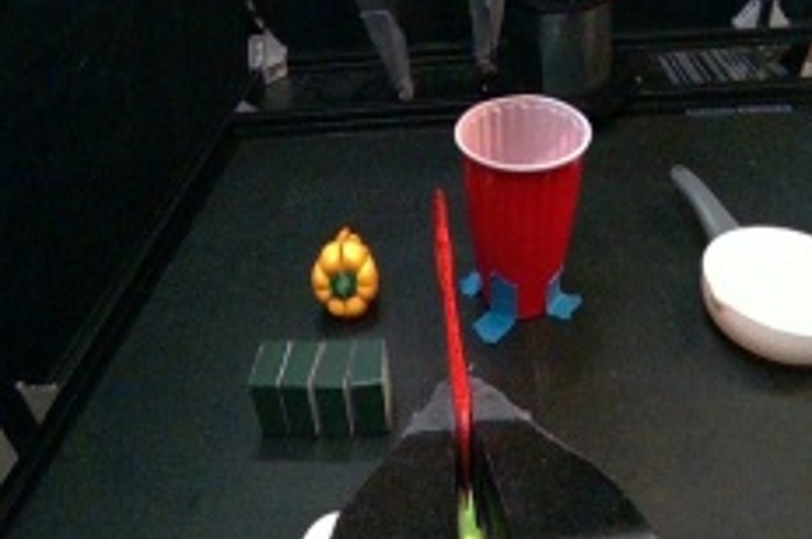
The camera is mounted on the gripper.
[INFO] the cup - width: 7.5 centimeters.
